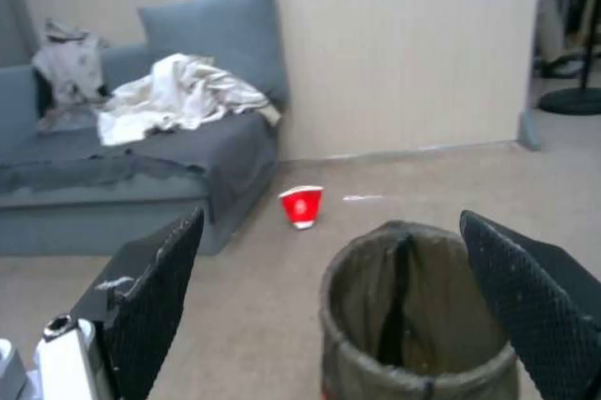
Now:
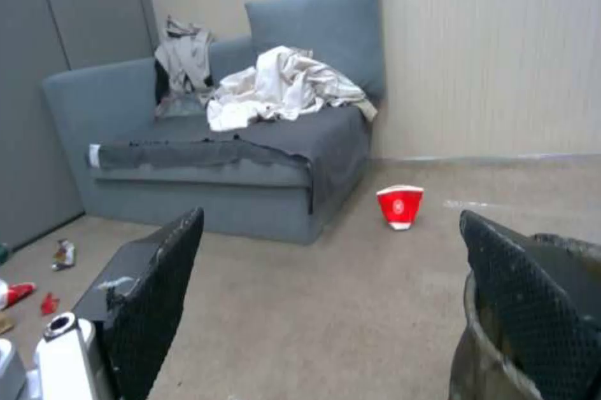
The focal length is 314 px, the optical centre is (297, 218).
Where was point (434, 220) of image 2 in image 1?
[334, 216]
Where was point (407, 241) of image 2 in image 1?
[310, 238]
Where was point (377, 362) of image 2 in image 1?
[276, 360]
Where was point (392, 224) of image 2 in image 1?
[296, 224]
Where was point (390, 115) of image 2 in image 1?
[295, 118]
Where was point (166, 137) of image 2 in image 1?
[48, 156]
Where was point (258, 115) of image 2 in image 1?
[155, 126]
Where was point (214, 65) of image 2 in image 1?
[109, 73]
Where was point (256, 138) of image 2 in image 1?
[150, 152]
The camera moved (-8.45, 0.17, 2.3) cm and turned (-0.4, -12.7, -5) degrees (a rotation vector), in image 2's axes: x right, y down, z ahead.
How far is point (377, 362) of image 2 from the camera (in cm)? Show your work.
Match in image 1: (276, 360)
Lens distortion: small, but non-square pixels can throw off triangulation
Depth ≈ 66.5 cm
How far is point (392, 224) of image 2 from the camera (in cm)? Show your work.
Match in image 1: (296, 224)
Lens distortion: small
Corrected for the turn = (296, 224) rotated by (0.4, 12.7, 5) degrees = (366, 225)
Parallax in x = 366 - 392 = -26 px
Pixels from centre = 366 - 297 = 69 px
Depth = (focal length · move right - pixels from centre · move ahead) / parallax = (314 · (-8.45) - 69 · 2.3) / (-26) = (-2653.3 - 158.7) / (-26) = -2812 / (-26) = 108.2 cm
